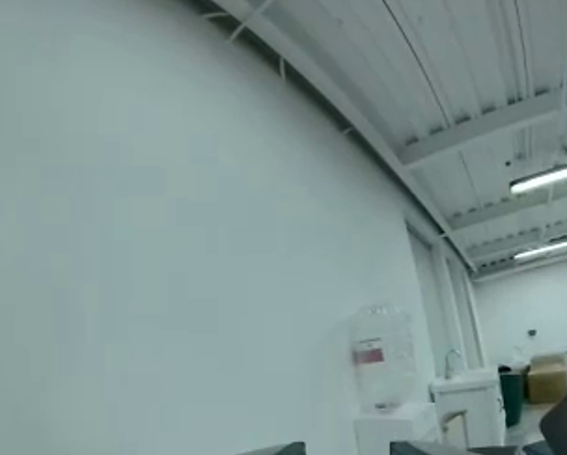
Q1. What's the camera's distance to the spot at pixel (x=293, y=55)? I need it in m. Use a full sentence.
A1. The spot at pixel (x=293, y=55) lies at roughly 1.530 metres from the camera.

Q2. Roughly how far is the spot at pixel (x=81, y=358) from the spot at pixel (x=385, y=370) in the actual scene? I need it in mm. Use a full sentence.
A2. The spot at pixel (x=385, y=370) lies at a distance from the spot at pixel (x=81, y=358) of about 1018 millimetres.

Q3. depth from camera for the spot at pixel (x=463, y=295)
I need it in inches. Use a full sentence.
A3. The spot at pixel (x=463, y=295) is at a depth of 159.6 inches.

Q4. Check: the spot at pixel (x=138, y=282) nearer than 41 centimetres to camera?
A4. no

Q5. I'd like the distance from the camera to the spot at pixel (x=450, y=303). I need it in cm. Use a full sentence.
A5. The spot at pixel (x=450, y=303) appears at a camera distance of 322.9 centimetres.

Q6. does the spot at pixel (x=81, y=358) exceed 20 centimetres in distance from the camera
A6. yes

